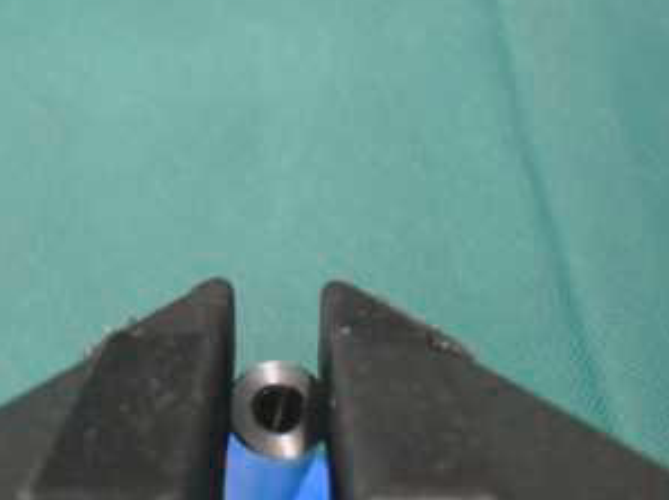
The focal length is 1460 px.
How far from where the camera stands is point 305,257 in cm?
29.8

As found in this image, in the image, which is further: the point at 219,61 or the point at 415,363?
the point at 219,61

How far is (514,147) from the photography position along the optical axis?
31.3 centimetres

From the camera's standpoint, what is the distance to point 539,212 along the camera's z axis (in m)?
0.305

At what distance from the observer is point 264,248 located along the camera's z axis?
0.298 meters

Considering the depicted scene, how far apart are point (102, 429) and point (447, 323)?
0.188 meters

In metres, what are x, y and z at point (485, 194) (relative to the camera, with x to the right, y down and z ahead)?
(0.031, -0.011, 0.307)

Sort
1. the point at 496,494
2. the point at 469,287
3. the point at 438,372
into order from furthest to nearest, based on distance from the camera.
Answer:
the point at 469,287, the point at 438,372, the point at 496,494

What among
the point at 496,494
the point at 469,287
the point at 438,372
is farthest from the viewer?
the point at 469,287

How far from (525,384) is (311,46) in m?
0.091

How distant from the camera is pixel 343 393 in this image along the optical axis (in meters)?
0.125

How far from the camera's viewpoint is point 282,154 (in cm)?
31.0

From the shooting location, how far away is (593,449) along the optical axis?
0.106 meters

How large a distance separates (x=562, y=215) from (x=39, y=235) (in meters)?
0.108

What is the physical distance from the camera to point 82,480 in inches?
3.89

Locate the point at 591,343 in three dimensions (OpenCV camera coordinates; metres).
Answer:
(0.050, 0.018, 0.290)

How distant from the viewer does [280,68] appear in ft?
1.052

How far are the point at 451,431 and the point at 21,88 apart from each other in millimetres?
226

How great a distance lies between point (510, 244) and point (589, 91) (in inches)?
1.70

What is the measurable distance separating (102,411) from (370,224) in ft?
0.635

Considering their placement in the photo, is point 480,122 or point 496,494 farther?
point 480,122

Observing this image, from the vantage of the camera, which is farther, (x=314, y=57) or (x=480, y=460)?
(x=314, y=57)

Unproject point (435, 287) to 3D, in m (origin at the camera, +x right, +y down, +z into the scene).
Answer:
(0.020, 0.007, 0.295)
